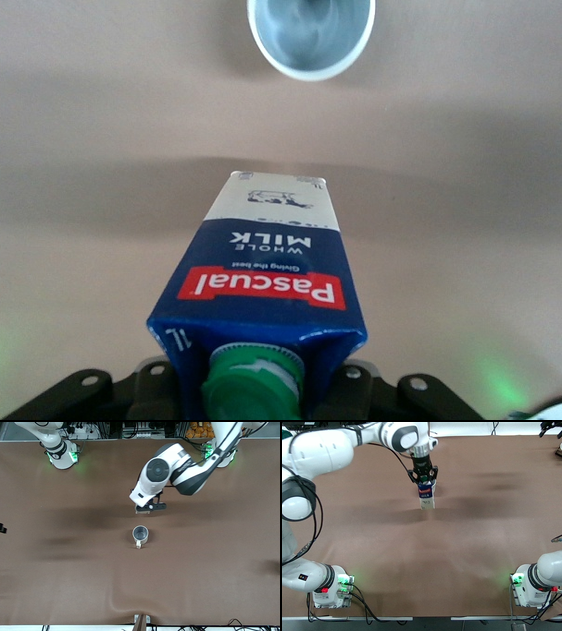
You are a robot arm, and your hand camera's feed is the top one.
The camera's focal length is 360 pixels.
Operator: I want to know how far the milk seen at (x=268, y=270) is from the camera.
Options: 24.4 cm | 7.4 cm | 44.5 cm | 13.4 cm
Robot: 13.4 cm
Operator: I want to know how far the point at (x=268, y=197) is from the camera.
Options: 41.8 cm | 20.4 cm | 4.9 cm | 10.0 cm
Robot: 20.4 cm
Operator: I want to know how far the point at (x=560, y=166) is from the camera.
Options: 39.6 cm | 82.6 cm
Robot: 39.6 cm
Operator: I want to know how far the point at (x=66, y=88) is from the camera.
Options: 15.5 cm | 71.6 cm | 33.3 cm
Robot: 33.3 cm
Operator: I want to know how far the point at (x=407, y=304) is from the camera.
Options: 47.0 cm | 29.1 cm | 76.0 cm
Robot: 47.0 cm
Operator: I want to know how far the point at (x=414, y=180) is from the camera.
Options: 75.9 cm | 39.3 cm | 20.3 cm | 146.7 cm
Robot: 39.3 cm
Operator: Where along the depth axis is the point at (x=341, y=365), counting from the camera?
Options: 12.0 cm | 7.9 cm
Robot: 12.0 cm
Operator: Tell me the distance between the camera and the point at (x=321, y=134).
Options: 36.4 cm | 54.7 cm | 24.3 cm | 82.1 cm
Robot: 36.4 cm
